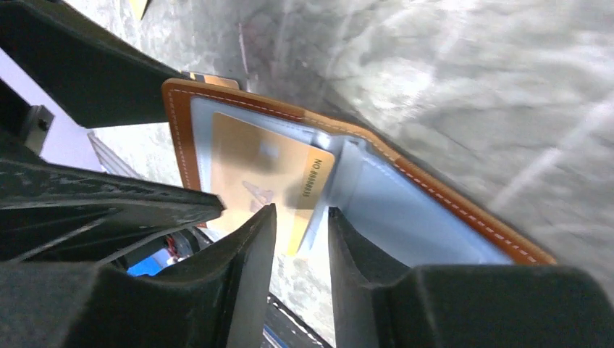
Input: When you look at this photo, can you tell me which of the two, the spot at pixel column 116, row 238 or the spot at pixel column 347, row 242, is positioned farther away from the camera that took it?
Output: the spot at pixel column 116, row 238
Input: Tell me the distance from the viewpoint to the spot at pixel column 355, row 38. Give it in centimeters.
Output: 11.0 cm
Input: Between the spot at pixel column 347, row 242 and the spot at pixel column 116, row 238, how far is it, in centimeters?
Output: 9.9 cm
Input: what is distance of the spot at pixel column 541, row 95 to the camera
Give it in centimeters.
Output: 7.9 cm
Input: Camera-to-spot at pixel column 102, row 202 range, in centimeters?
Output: 10.8 cm
